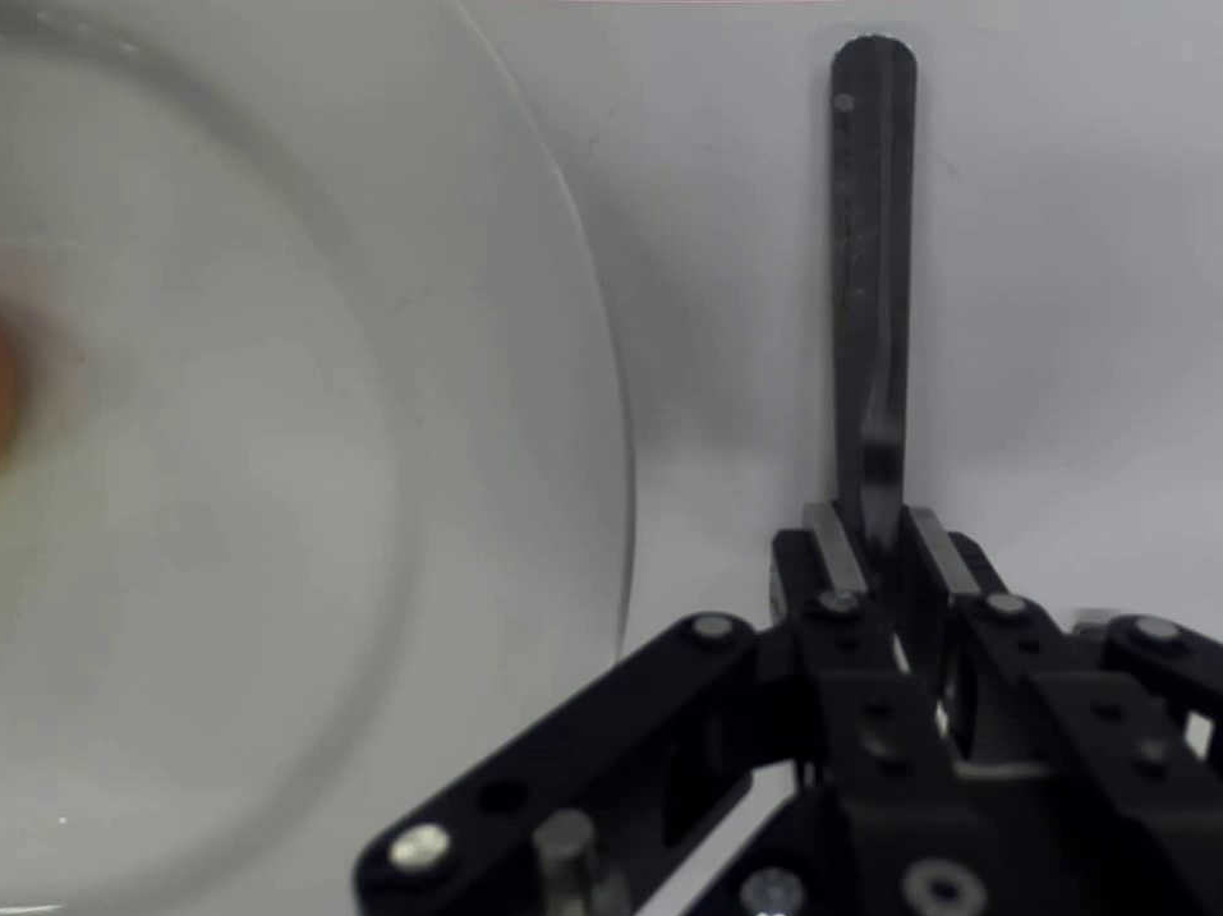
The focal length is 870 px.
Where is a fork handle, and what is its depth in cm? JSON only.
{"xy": [874, 257], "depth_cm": 15.7}
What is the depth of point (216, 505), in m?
0.165
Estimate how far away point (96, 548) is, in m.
0.166
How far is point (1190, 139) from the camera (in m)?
0.161
